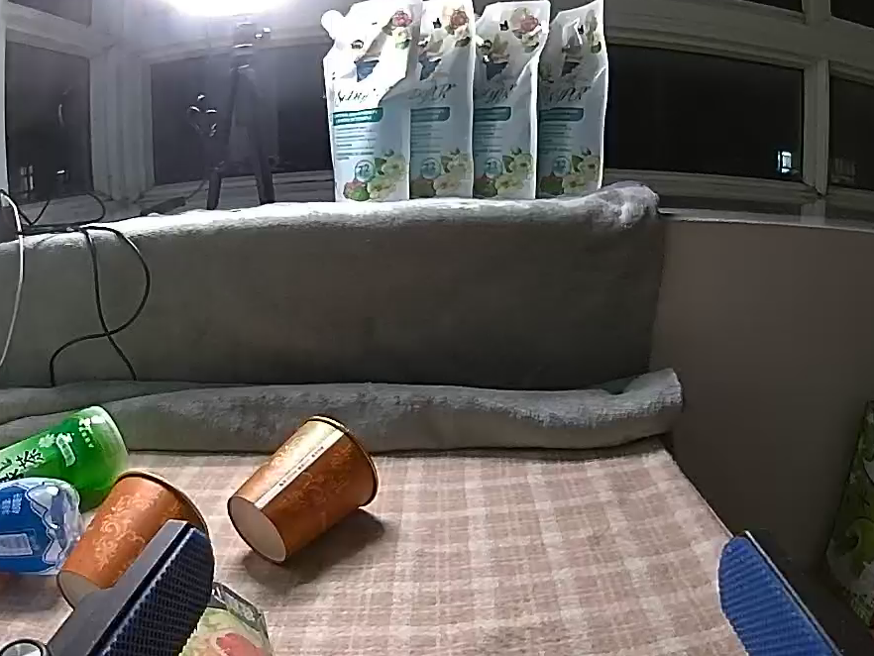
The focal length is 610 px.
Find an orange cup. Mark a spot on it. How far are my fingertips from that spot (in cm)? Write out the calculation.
Where the fingertips would meet: pixel (466, 526), depth ≈ 12.9 cm
Orange cup: pixel (318, 475), depth ≈ 37.2 cm
Ahead = object depth - fingertip depth = 37.2 - 12.9 = 24.3 cm
Right of the fingertips ≈ -9.1 cm
Down from the fingertips ≈ 3.7 cm
Distance = sqrt(ahead^2 + right^2 + down^2) = sqrt(24.3^2 + (-9.1)^2 + 3.7^2) = 26.2 cm
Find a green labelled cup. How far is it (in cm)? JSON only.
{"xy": [81, 448], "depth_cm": 40.2}
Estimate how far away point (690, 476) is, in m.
0.594
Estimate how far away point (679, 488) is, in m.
0.433
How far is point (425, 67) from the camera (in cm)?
57.8
